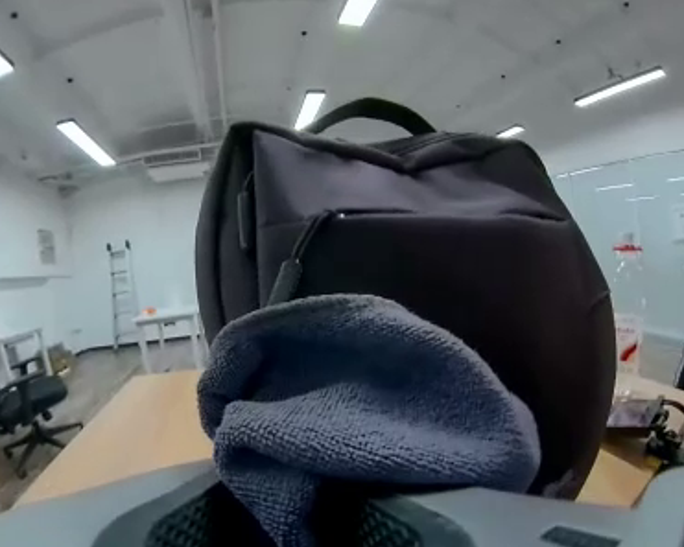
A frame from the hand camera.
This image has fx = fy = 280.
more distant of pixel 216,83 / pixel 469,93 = pixel 469,93
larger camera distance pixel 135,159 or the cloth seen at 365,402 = pixel 135,159
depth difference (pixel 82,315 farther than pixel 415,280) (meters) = 3.37
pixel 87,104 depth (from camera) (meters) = 2.29
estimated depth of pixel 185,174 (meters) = 4.00
